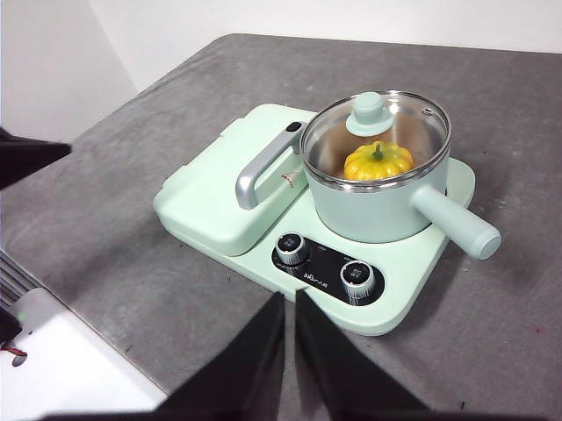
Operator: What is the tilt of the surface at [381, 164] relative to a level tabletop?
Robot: Approx. 7°
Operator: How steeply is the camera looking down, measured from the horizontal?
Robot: Approx. 44°
